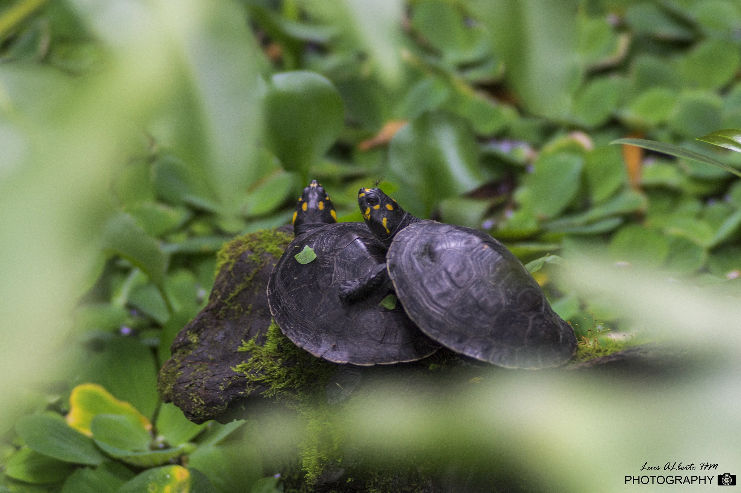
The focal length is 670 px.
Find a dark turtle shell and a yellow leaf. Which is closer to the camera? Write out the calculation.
Dark turtle shell: pixel (476, 297), depth ≈ 67.3 cm
Yellow leaf: pixel (98, 406), depth ≈ 88.8 cm
Compare the depths: 67.3 < 88.8
Answer: dark turtle shell
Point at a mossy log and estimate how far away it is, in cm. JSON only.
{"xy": [224, 331], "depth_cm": 81.6}
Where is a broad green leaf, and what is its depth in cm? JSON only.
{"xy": [301, 118], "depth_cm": 95.1}
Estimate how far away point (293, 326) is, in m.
0.74
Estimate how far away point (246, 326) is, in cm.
81.5
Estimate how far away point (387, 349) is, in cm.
70.4
